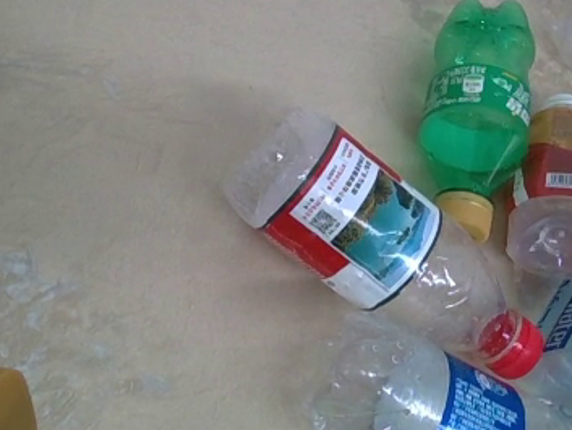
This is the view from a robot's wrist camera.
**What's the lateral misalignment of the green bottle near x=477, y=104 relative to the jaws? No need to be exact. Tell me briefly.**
About 9 cm right.

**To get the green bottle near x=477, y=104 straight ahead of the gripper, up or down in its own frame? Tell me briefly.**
It's down in the gripper's frame.

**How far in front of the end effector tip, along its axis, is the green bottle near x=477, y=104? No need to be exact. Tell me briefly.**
25 cm more.

